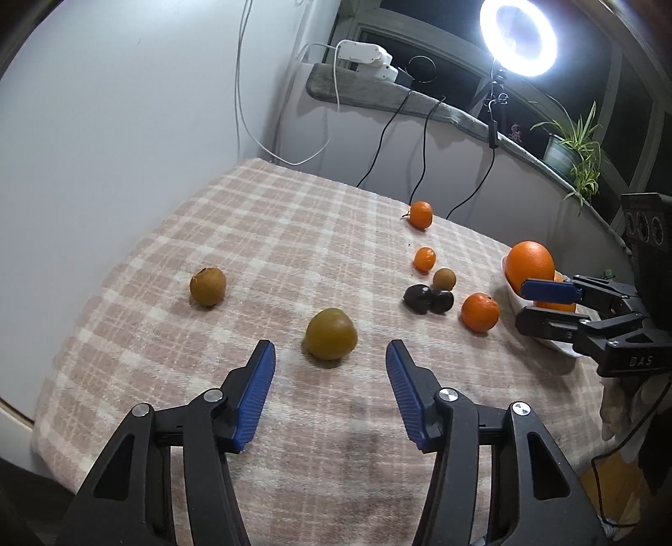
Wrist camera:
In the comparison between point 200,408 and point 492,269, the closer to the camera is point 200,408.
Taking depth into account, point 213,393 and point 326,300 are 134 mm apart.
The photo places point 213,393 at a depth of 75 mm.
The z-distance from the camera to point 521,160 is 444 mm.
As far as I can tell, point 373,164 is 532 mm from the camera.
